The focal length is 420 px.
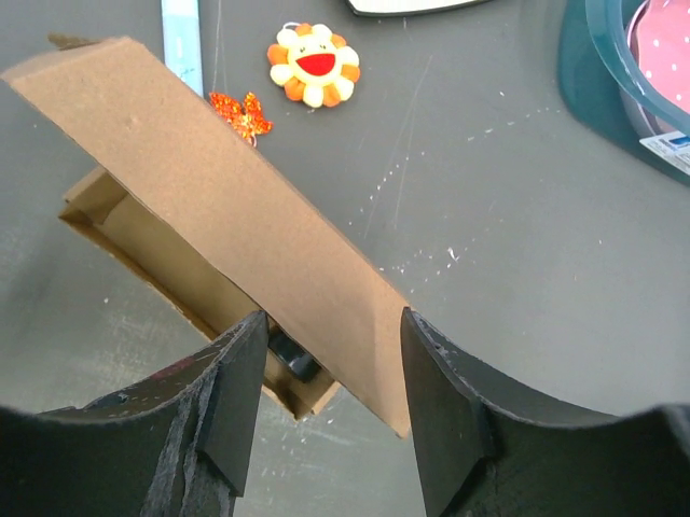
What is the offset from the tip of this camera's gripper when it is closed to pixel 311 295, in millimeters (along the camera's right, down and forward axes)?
(-9, -7, 13)

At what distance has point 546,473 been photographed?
5.2cm

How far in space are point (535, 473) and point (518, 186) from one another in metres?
0.368

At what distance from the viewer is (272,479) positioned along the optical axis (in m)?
0.284

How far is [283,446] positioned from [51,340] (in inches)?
6.31

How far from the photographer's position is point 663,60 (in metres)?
0.439

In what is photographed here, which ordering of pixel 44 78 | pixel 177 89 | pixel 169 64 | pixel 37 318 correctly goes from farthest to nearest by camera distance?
pixel 169 64 → pixel 37 318 → pixel 177 89 → pixel 44 78

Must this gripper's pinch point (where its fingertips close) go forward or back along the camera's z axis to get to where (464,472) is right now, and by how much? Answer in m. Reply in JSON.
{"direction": "back", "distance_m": 0.072}

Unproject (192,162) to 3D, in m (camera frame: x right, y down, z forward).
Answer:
(-0.056, -0.036, 0.154)

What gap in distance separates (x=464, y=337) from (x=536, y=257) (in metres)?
0.106

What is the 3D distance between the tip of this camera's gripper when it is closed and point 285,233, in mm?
39

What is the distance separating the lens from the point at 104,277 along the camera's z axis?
26.4 cm

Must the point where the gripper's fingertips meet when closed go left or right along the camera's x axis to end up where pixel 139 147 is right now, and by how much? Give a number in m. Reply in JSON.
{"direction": "left", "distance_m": 0.068}

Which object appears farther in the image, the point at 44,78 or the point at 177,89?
the point at 177,89

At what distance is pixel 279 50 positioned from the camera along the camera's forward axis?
307 mm

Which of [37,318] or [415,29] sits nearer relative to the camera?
[37,318]

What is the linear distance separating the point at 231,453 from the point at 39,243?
0.229 metres

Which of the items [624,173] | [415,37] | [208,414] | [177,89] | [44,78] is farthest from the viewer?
[624,173]

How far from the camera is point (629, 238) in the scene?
16.69 inches

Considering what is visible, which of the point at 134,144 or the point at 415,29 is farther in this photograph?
the point at 415,29

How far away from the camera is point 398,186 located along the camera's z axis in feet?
1.120

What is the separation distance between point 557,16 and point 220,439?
19.90 inches

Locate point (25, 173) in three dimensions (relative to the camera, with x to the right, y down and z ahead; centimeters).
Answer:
(-19.6, -5.4, 25.6)

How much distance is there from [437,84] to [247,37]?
0.533 feet

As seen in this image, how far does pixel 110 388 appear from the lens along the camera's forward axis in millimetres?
259

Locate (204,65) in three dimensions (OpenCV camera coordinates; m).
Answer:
(-0.101, -0.141, 0.300)

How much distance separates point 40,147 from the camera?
260mm
